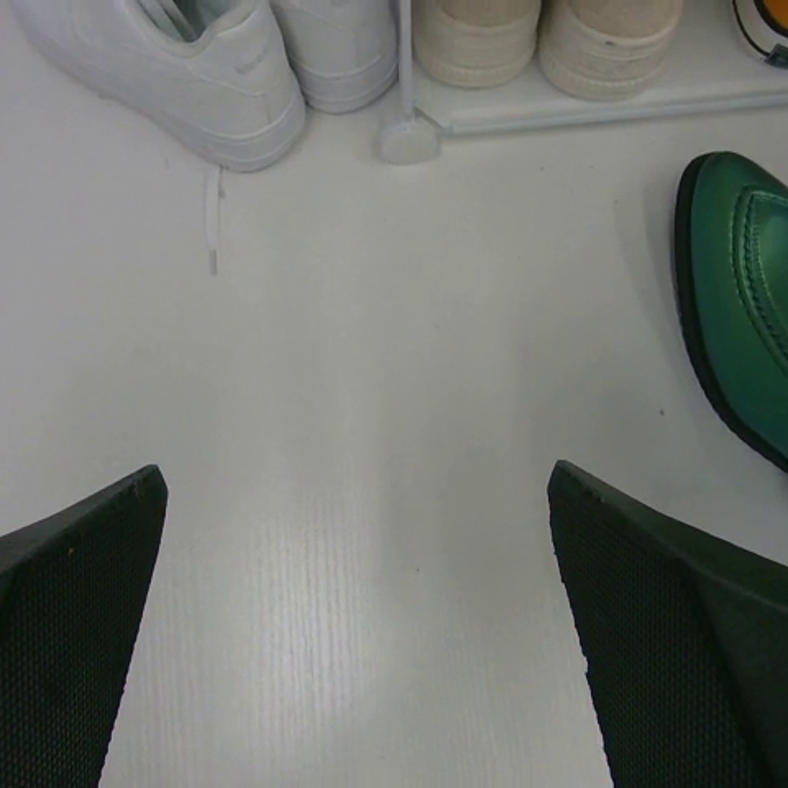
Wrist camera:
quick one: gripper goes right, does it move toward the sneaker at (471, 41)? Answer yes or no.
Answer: yes
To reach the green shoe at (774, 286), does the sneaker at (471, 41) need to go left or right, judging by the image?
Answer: right
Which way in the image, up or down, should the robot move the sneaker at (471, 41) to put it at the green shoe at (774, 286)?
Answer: down
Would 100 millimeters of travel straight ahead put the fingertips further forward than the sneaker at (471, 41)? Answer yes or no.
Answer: no
